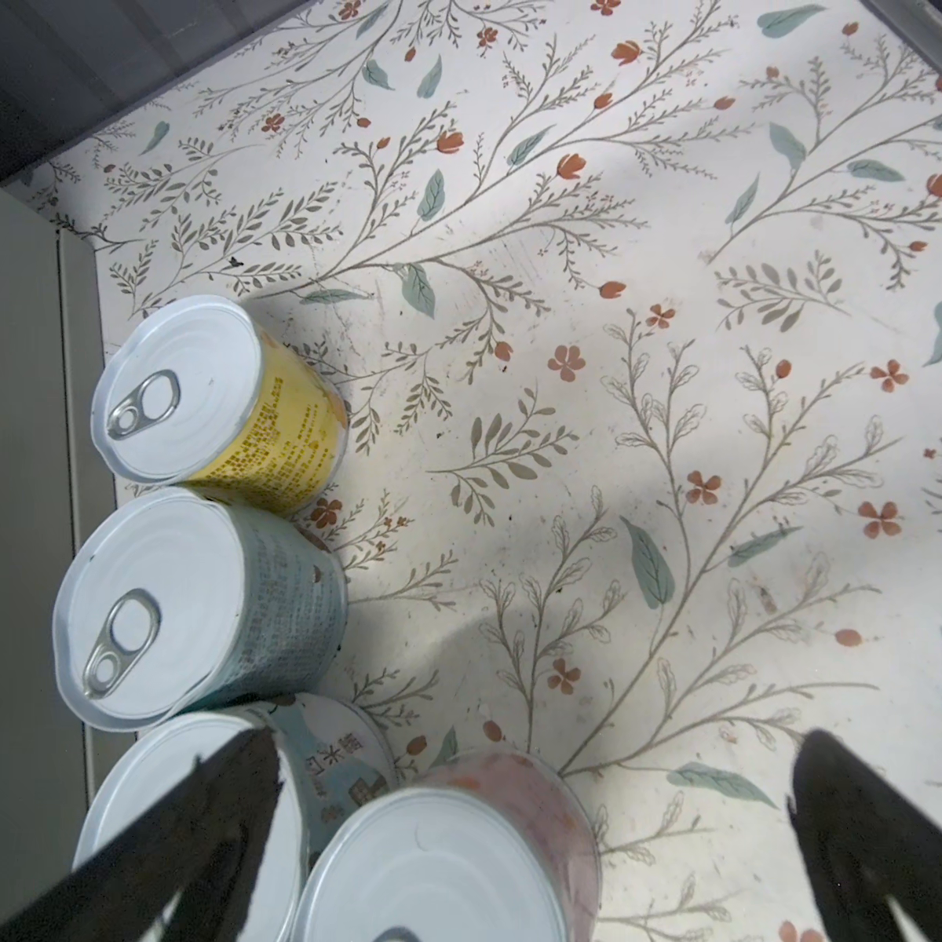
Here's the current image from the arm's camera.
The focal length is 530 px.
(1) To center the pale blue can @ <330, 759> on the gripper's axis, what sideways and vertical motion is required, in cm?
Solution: 6.8 cm to the left, 8.0 cm down.
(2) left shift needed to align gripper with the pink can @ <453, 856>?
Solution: Yes.
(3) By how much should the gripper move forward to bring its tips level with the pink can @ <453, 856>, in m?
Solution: 0.018 m.
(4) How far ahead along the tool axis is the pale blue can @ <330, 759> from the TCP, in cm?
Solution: 5.7 cm.
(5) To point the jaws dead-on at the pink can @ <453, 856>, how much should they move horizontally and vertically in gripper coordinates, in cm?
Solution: 2.0 cm to the left, 6.1 cm down.
